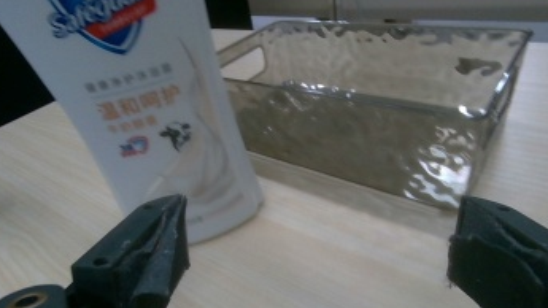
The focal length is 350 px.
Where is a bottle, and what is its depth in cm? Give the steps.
Pixel: (148, 100)
Opposite edges: (80, 133), (211, 44)
Span in the image = sqrt((211 - 80)^2 + (133 - 44)^2) = 158 px
Real span ≈ 8.8 cm
Depth = focal length * real span / span in the image = 350 * 8.8 / 158 = 19.5 cm
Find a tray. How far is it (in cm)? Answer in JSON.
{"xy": [394, 124], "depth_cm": 22.1}
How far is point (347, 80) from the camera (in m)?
0.40
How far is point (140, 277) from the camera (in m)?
0.07
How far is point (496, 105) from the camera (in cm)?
20.5
